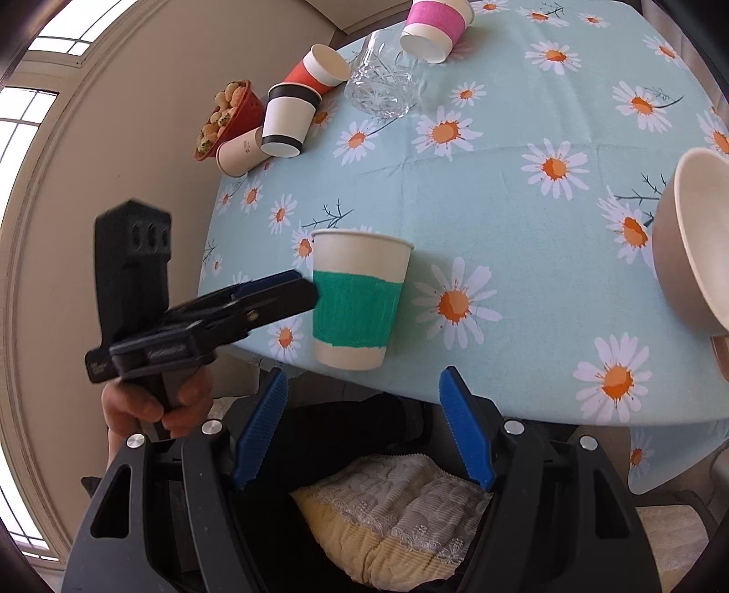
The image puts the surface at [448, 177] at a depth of 20.4 centimeters.
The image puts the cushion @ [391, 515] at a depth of 31.7 centimeters.
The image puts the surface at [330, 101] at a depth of 31.0 centimeters.
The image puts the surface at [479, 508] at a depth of 31.6 centimeters.
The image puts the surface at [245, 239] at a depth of 37.7 centimeters.
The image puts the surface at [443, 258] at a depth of 20.2 centimeters.
